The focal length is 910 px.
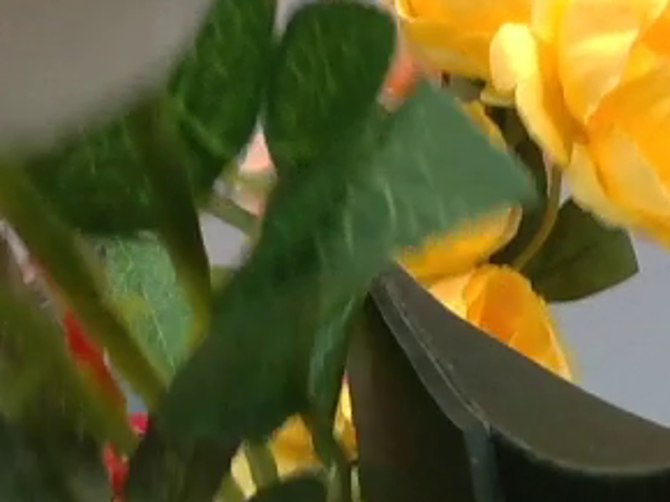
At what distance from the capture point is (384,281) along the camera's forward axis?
12.5 centimetres

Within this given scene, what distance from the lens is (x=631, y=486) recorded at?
0.048 m

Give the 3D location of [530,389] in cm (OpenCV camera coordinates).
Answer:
(1.8, 1.3, 9.1)

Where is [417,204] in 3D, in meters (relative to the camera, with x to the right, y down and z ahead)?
(0.008, -0.005, 0.094)

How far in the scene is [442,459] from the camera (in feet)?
0.281

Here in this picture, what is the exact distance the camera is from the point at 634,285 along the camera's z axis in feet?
2.067

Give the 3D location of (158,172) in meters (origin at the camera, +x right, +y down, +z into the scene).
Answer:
(-0.017, -0.008, 0.088)

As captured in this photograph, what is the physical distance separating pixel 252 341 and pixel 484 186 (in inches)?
1.15

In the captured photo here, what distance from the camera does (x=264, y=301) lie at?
9.6 cm

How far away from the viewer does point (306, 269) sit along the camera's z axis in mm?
94

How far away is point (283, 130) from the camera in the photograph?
0.094m

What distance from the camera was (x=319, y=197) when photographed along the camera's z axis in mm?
94

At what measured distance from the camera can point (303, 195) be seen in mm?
94

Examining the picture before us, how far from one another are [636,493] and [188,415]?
61 millimetres
